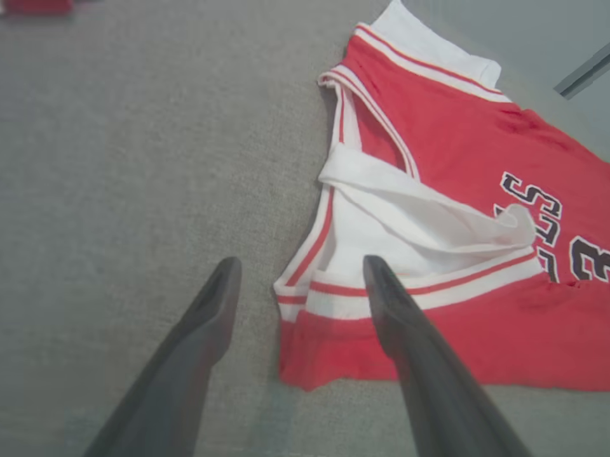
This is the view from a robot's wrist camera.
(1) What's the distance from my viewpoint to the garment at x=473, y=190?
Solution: Roughly 212mm.
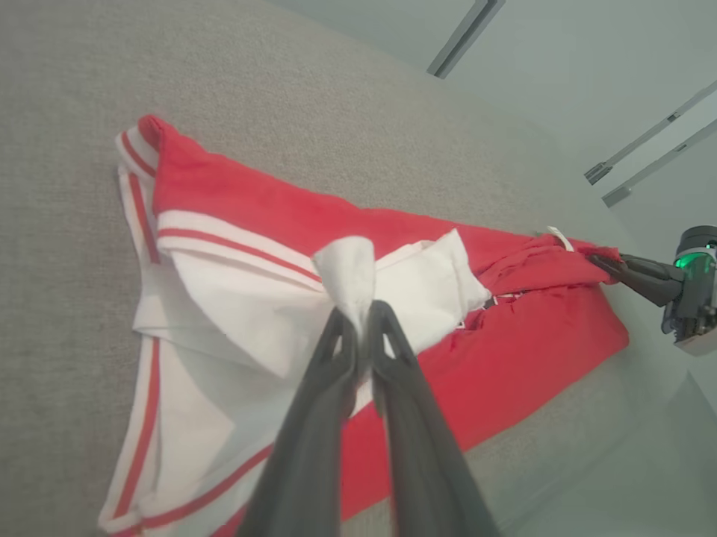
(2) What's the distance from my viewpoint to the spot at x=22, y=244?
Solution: Roughly 138mm.
